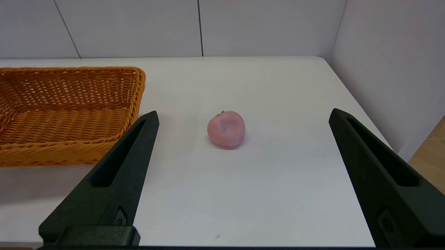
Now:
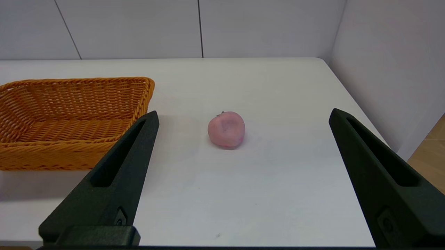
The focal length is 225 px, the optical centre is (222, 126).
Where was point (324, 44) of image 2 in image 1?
[324, 43]
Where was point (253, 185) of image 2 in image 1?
[253, 185]
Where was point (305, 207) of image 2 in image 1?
[305, 207]
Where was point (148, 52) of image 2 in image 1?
[148, 50]
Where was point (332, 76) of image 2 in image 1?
[332, 75]
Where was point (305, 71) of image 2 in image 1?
[305, 70]
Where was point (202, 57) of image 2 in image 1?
[201, 56]
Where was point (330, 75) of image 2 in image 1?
[330, 75]
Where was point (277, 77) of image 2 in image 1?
[277, 76]
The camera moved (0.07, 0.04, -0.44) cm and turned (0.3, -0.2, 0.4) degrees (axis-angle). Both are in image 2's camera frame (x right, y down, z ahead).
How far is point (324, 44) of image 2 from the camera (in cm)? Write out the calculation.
Match in image 1: (324, 43)
Lens distortion: small
Without the rotation = (324, 43) rotated by (-0.3, 0.2, -0.4) degrees = (324, 43)
Parallax in y = 43 - 44 = -1 px, too small to triangulate
Estimated depth ≈ 65.7 cm
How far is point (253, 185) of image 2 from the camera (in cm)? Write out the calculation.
Match in image 1: (253, 185)
Lens distortion: small
Without the rotation = (253, 185) rotated by (-0.3, 0.2, -0.4) degrees = (254, 186)
Parallax in x = 254 - 253 = 1 px, too small to triangulate
Estimated depth ≈ 31.5 cm
